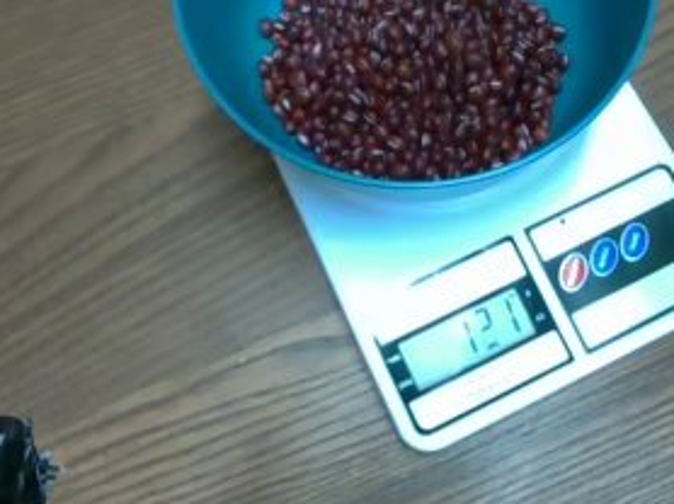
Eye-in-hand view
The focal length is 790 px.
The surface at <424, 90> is 6.1 cm above the table.
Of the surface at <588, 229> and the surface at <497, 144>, the surface at <497, 144> is higher.
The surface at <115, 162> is 0.0 cm above the table.
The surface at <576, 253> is 2.0 cm above the table.
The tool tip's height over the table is 23.3 cm.
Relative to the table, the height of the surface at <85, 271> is 0.0 cm.
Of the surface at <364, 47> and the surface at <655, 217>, the surface at <364, 47> is higher.
